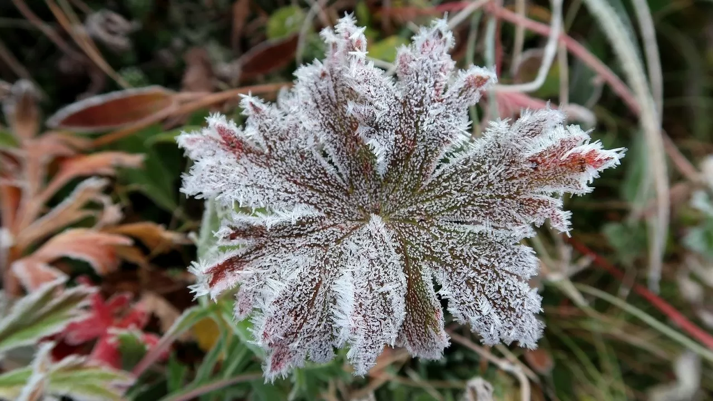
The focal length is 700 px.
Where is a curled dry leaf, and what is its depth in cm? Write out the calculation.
Location: (112, 109)
Endpoints: (47, 124), (172, 96)
Apparent size = √((172 − 47)² + (124 − 96)²) = 128 px
Physical size ≈ 2.6 cm
Depth = focal length × physical size / apparent size = 700 × 2.6 / 128 = 14.2 cm
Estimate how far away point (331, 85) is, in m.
0.098
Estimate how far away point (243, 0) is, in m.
0.155
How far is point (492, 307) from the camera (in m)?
0.097
